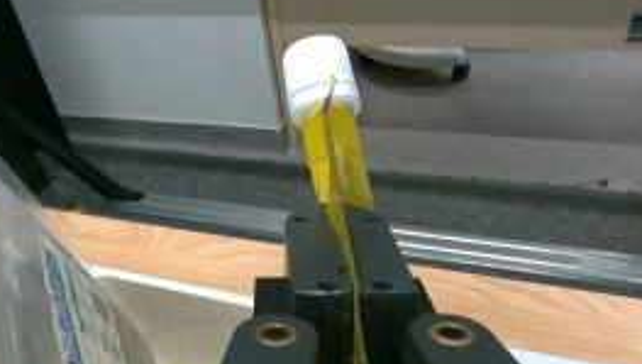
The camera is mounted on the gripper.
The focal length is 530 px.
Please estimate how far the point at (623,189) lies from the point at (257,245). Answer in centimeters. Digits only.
115.7
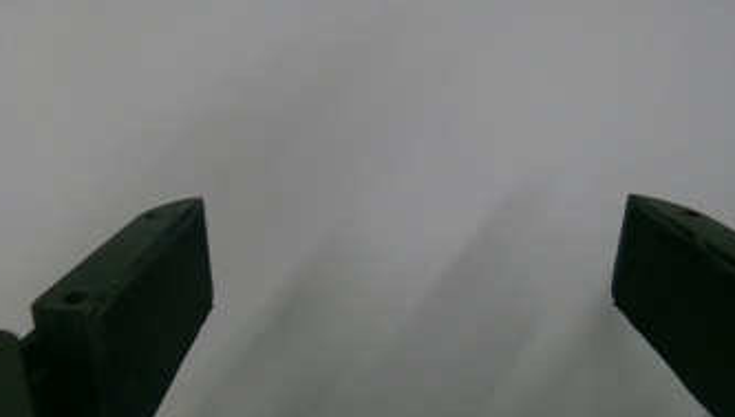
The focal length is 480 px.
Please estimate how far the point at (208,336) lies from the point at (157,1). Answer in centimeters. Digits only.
13.0
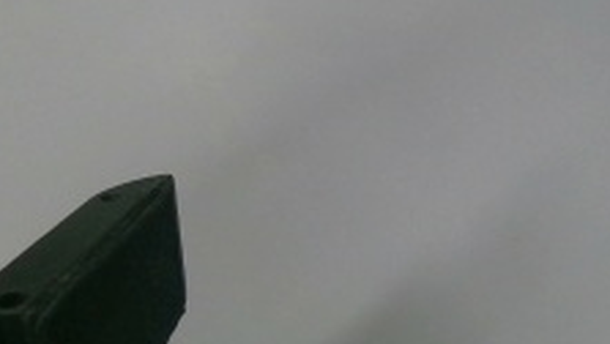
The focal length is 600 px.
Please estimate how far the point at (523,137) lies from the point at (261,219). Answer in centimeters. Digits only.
8.1
